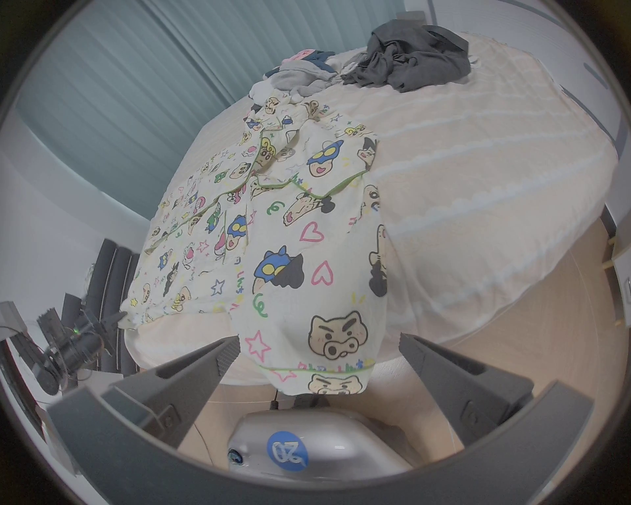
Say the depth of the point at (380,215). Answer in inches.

About 6.1 inches

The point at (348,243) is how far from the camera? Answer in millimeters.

About 152 millimeters

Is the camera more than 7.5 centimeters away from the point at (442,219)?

Yes

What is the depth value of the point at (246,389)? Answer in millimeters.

About 552 millimeters

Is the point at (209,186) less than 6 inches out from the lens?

No

